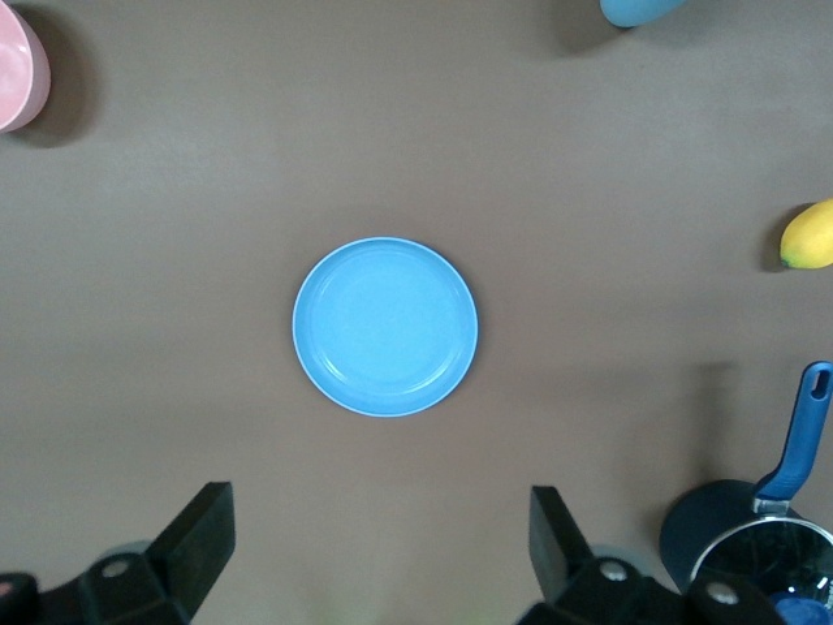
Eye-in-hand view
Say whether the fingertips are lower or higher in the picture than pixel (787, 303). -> Lower.
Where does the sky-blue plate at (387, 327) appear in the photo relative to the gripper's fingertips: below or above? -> Above.
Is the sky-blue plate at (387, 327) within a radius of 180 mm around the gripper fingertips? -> No.
